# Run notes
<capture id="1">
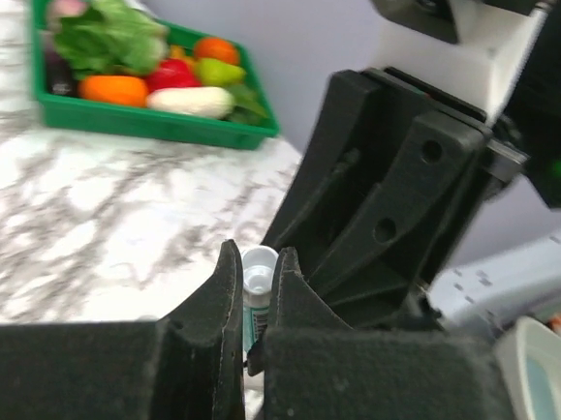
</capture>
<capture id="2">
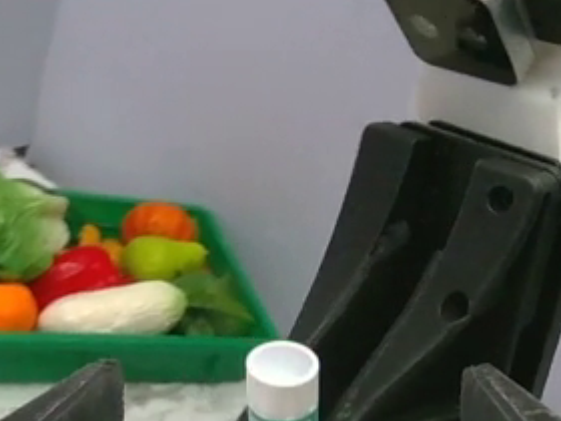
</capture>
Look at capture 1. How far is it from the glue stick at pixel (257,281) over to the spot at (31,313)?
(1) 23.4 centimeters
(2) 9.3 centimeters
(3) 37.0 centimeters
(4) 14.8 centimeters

(3) 37.0 centimeters

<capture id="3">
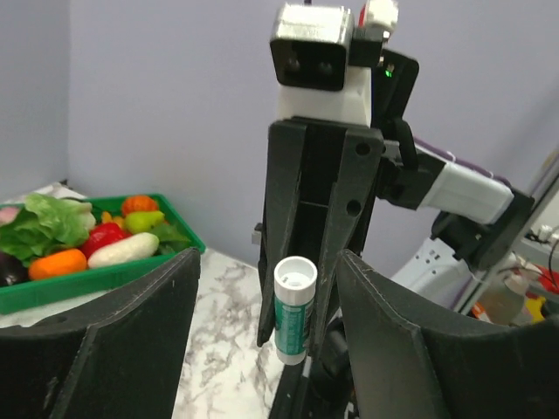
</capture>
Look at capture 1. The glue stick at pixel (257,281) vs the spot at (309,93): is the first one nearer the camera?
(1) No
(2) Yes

(2) Yes

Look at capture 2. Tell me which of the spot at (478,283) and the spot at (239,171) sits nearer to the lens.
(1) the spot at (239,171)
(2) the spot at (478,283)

(2) the spot at (478,283)

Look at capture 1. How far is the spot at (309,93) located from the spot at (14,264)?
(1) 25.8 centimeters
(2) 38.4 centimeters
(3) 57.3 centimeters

(3) 57.3 centimeters

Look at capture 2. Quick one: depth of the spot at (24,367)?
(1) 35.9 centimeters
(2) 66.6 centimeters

(2) 66.6 centimeters

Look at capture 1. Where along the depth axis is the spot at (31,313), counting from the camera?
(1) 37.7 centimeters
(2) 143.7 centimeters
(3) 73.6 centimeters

(1) 37.7 centimeters

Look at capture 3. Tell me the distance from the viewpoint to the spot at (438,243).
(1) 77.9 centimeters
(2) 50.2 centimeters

(2) 50.2 centimeters

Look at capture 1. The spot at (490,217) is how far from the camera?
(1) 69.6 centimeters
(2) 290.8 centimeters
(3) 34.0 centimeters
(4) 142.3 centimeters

(1) 69.6 centimeters

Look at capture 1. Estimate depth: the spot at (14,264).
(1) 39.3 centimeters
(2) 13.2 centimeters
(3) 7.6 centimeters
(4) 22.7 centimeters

(1) 39.3 centimeters

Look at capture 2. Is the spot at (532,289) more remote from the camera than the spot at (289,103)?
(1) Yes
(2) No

(2) No

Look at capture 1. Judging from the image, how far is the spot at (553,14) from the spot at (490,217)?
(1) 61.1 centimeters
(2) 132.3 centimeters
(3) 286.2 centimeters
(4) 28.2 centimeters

(1) 61.1 centimeters

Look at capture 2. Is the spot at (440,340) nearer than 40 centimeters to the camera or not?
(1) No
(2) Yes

(2) Yes

